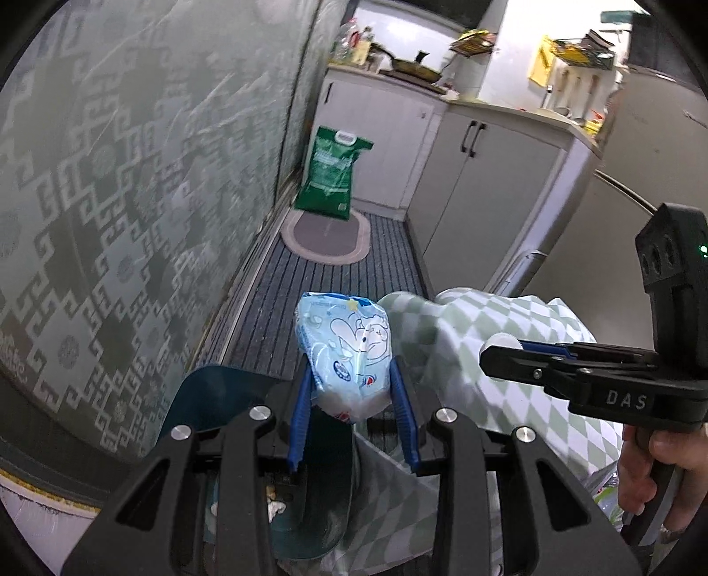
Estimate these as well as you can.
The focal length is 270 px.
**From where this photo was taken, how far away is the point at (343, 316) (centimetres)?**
About 13.9 cm

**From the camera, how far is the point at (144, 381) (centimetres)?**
About 26.6 cm

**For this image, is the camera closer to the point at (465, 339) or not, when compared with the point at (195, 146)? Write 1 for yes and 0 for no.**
1

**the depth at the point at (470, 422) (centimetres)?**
About 7.3 cm

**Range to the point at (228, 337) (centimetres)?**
About 60.7 cm

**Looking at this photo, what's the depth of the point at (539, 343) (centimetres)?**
About 14.9 cm

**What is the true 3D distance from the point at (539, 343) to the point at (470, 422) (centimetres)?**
About 11.7 cm

